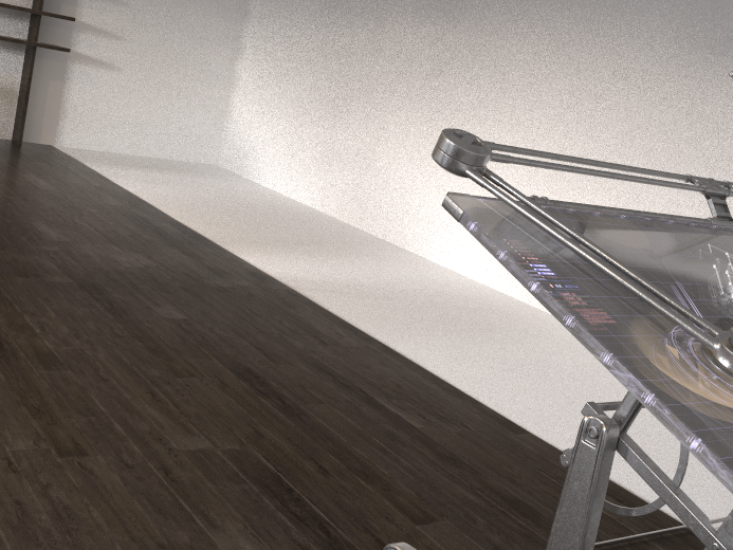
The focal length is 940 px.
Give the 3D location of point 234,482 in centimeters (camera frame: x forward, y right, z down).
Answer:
(250, -35, 54)

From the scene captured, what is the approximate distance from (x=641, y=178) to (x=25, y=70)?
624 cm

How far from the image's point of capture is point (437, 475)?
2821 millimetres

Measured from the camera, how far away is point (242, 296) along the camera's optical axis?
14.2ft

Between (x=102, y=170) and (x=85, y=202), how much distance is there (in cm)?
139

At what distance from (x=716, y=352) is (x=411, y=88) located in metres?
4.96

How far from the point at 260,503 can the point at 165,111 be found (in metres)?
6.34

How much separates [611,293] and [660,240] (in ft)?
1.48

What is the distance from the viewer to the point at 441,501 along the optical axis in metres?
2.65

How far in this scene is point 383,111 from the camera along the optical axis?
262 inches

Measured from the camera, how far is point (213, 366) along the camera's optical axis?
10.9ft

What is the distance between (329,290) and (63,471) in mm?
2527

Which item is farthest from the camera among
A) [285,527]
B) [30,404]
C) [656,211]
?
[656,211]

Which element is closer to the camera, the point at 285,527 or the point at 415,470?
the point at 285,527

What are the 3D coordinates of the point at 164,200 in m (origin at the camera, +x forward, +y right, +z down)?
(6.33, -1.37, -0.51)

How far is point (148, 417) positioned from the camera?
2.80 metres

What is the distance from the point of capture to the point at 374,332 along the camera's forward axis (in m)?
4.21

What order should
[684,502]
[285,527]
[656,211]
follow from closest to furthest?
[684,502]
[285,527]
[656,211]

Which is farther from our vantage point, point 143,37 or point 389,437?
point 143,37

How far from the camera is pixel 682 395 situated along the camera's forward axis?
4.92 feet

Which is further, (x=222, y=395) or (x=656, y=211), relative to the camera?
(x=656, y=211)

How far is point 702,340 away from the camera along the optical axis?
1.67 m

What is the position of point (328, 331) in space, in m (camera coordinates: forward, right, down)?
(4.05, -0.16, 0.24)
